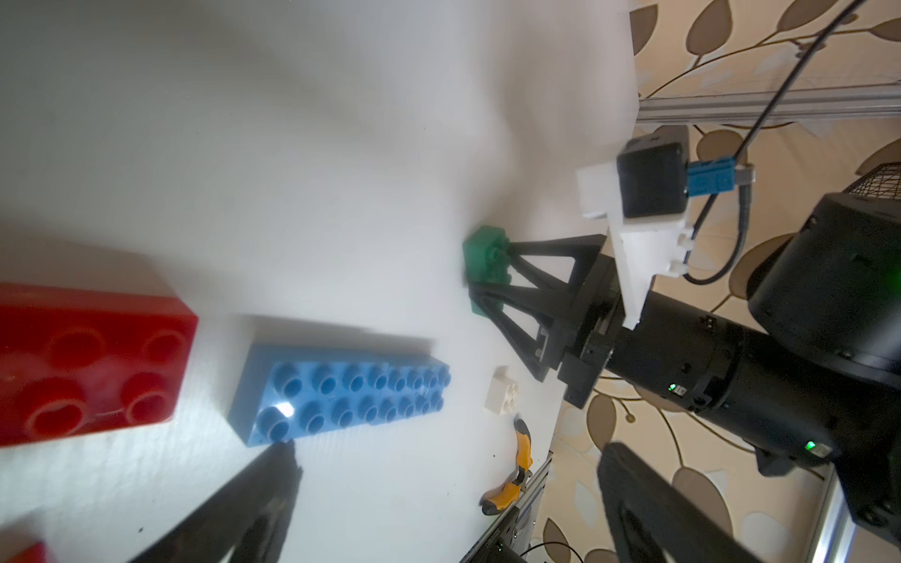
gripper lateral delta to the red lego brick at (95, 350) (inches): 3.4 left
